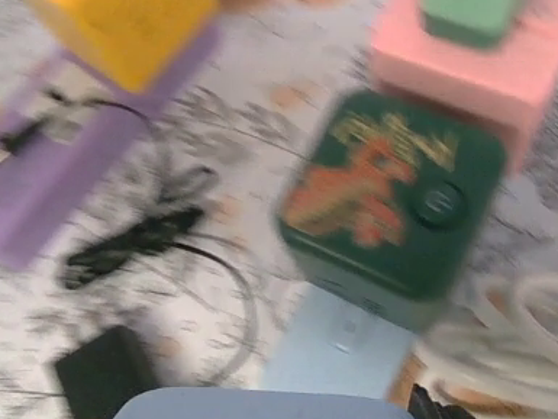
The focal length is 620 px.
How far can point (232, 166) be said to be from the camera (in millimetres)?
295

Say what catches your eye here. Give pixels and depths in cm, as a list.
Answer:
- dark green cube [392, 186]: 18.5 cm

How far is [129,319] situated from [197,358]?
0.123 feet

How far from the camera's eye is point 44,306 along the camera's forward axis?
28.7 cm

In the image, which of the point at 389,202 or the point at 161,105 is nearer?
the point at 389,202

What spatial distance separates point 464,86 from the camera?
0.639 ft

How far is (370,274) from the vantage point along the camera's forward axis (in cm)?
17.9

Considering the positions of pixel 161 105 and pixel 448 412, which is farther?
pixel 161 105

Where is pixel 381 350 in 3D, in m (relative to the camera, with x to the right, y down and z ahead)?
(0.037, 0.051, 0.226)

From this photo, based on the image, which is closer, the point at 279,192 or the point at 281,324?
the point at 281,324

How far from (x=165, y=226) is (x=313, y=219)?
0.114 meters

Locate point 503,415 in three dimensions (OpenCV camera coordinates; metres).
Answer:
(0.083, 0.076, 0.230)

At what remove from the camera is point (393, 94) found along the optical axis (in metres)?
0.220

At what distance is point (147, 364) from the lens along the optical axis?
0.252 metres

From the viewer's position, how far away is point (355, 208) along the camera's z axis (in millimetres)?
185

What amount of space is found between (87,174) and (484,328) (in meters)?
0.187

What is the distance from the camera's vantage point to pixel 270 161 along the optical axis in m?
0.292

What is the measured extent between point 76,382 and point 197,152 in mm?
119
